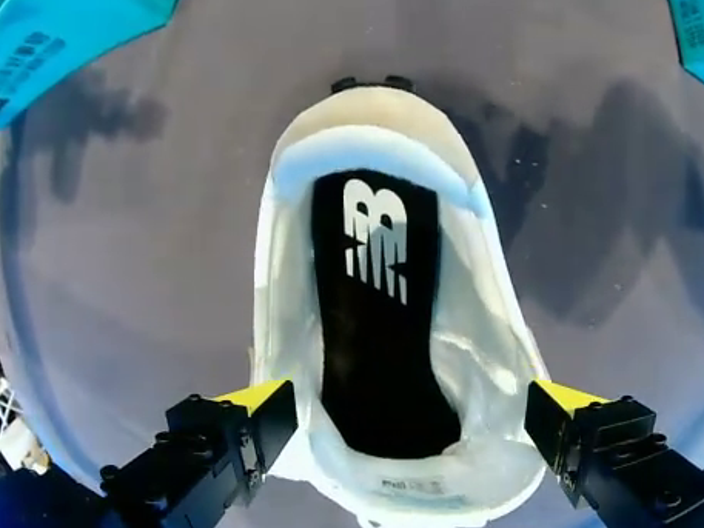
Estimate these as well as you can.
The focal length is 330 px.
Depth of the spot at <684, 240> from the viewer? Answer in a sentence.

I'd estimate 158mm.

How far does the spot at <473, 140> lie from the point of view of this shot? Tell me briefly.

Approximately 166mm.

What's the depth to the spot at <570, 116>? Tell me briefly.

Close to 153mm.

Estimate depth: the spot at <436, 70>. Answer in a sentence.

Its depth is about 159mm.

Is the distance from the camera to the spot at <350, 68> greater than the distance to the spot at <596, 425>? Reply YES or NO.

YES.

